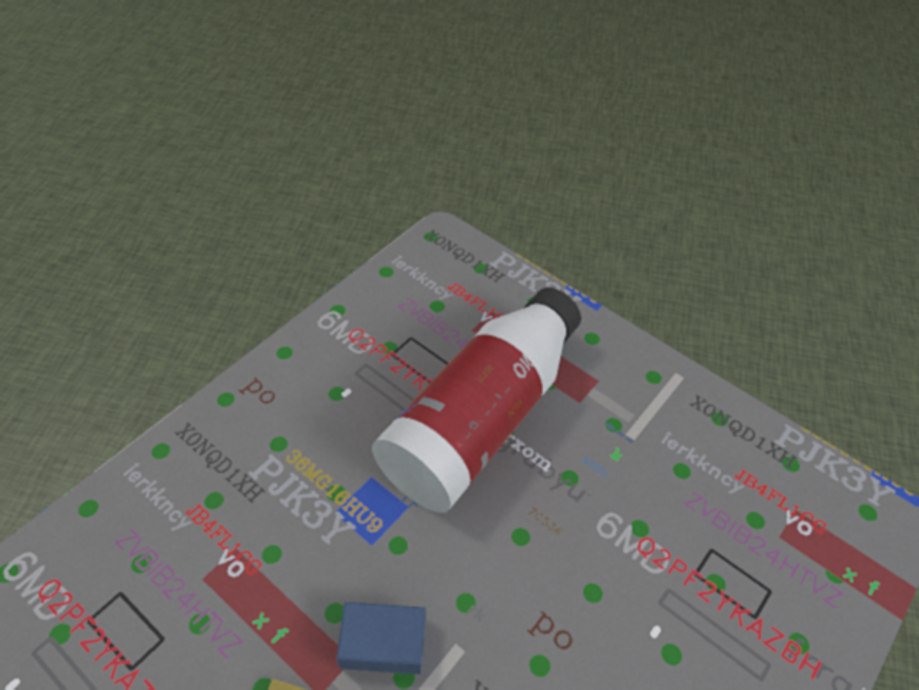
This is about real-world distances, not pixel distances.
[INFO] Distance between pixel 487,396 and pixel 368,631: 12 centimetres
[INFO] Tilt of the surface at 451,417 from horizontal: 9 deg
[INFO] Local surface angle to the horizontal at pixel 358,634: 0 deg
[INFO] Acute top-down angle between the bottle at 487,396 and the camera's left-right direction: 54 deg
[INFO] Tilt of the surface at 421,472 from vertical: 1 deg
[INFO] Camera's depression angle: 52 deg
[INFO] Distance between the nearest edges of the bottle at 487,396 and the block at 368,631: 5 centimetres
